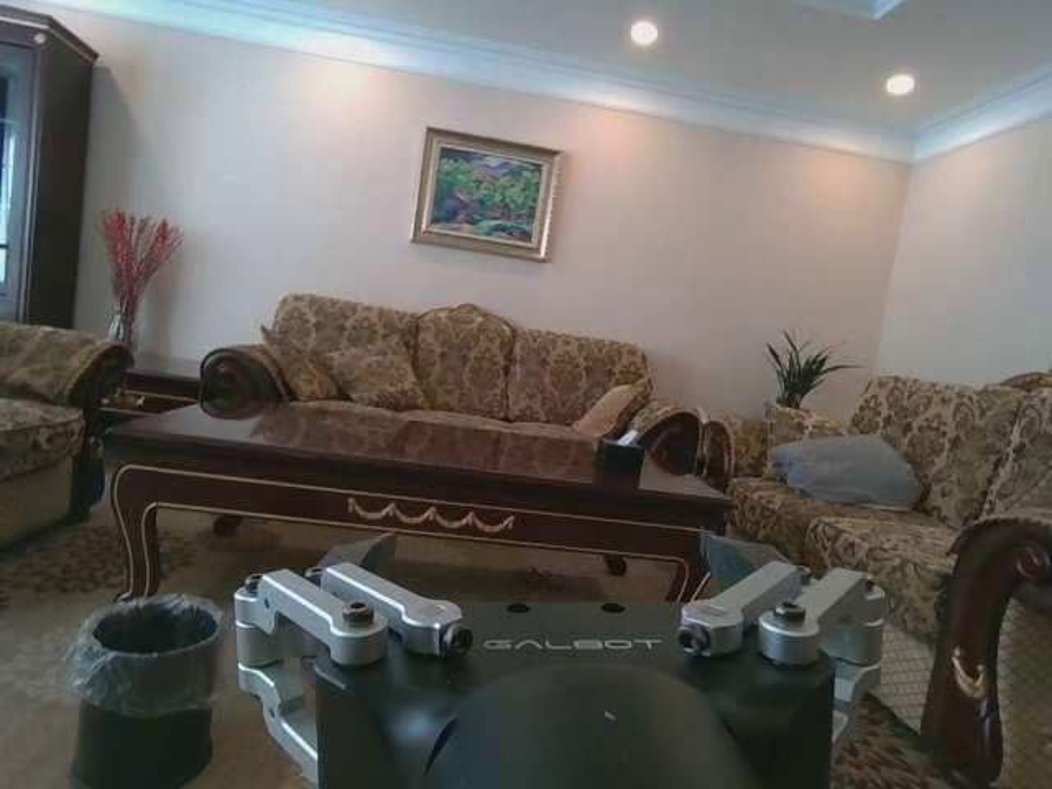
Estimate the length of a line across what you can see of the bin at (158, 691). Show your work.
Real size ≈ 21.3 cm
Opposite edges: (77, 690), (213, 692)
Size in pixels = √((213 − 77)² + (692 − 690)²) = 136 px
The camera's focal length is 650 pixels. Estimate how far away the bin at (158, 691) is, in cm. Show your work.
Distance from the camera = focal length × real size / size in pixels = 650 × 21.3 / 136 = 101.8 cm
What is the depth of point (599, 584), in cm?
243.2
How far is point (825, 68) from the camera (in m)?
3.366
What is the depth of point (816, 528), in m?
2.000
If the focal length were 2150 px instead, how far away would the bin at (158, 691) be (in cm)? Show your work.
Distance from the camera = focal length × real size / size in pixels = 2150 × 21.3 / 136 = 336.7 cm
